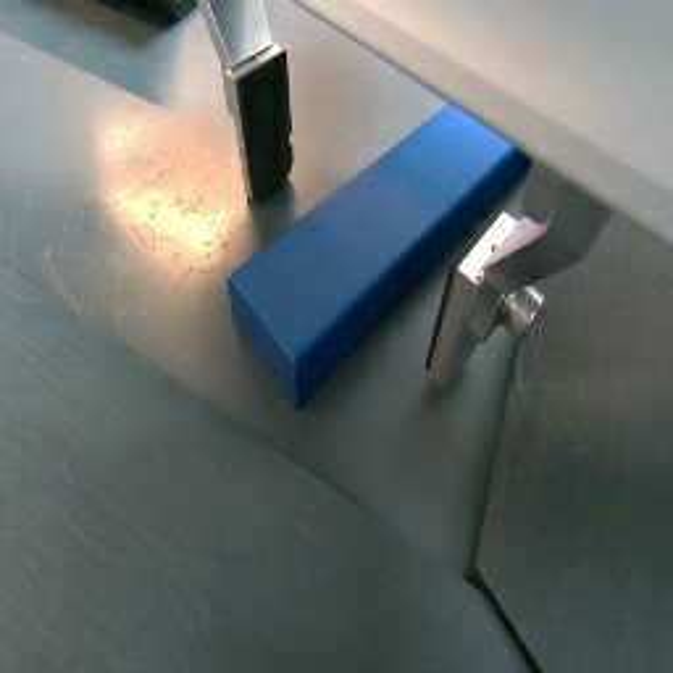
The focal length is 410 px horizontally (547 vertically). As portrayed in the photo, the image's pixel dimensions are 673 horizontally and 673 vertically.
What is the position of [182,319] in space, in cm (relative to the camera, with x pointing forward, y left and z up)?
(14.0, 5.0, 0.4)

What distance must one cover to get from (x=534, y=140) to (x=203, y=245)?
0.397 ft

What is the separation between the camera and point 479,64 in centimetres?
6.7

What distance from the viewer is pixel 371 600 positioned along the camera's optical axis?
3.09 inches

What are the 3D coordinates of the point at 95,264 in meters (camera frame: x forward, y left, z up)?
(0.149, 0.085, 0.020)

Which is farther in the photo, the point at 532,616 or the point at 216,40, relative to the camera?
the point at 216,40

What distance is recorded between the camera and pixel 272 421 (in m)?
0.125

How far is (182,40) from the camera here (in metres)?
0.220

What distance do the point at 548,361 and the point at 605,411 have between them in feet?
0.074

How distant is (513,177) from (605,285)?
0.065 metres

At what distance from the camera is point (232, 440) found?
0.336 feet

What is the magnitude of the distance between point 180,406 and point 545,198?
96mm

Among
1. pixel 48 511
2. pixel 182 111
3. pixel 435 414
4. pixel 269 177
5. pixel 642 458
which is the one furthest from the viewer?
pixel 182 111

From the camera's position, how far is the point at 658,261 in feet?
0.365

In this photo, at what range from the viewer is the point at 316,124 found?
0.630 ft

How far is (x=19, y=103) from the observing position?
188 millimetres

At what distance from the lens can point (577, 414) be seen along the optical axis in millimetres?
103

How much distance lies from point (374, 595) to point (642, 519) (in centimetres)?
5.4

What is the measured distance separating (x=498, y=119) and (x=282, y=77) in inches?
4.27

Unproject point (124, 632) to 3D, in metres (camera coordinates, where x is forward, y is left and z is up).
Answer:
(0.055, 0.028, -0.030)

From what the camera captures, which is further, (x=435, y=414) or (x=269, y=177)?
(x=269, y=177)

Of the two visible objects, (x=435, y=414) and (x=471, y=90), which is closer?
(x=471, y=90)

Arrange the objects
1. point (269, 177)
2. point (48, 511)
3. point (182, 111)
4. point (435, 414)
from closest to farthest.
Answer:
1. point (48, 511)
2. point (435, 414)
3. point (269, 177)
4. point (182, 111)
